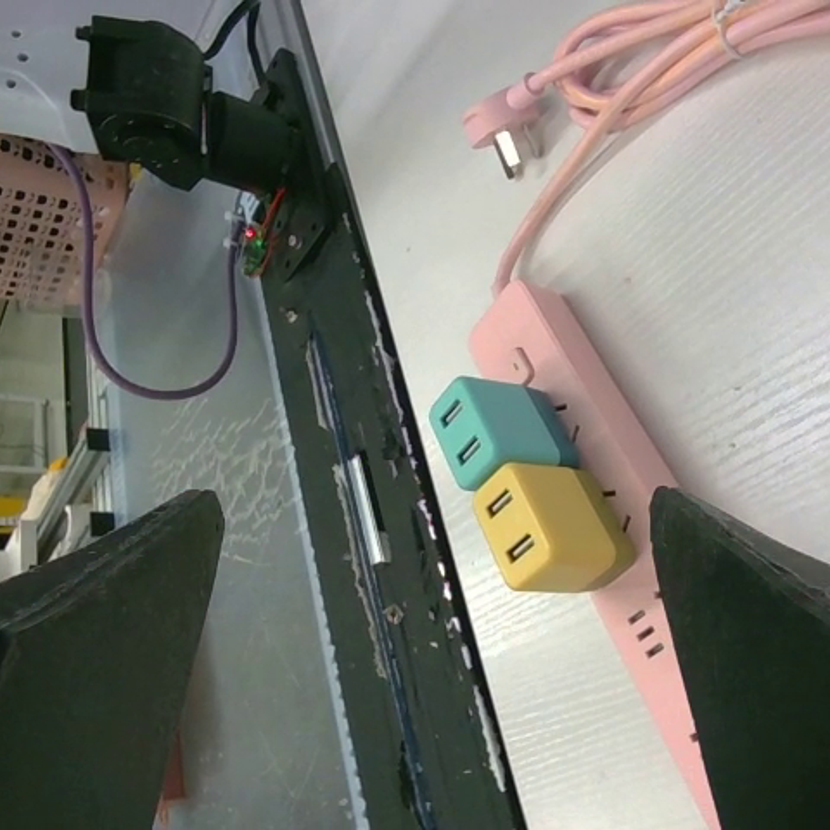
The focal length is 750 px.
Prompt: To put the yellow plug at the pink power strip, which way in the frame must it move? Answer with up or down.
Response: up

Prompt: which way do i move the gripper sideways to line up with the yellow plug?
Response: right

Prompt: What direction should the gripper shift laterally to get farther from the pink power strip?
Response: left

